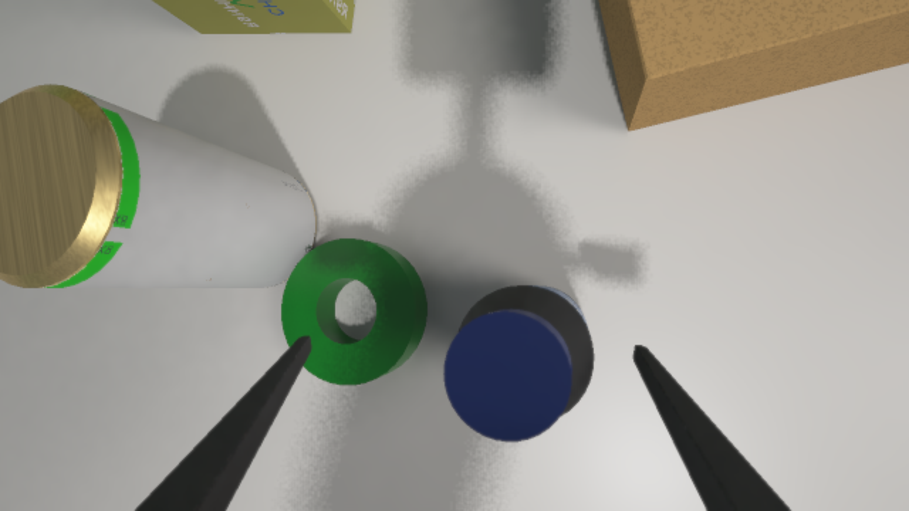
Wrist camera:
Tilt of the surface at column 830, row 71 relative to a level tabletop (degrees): 90
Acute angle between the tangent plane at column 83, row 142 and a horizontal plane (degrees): 0
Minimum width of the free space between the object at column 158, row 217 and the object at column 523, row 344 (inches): 4
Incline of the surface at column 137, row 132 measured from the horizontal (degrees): 89
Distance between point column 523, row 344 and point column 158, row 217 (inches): 5
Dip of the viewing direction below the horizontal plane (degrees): 75
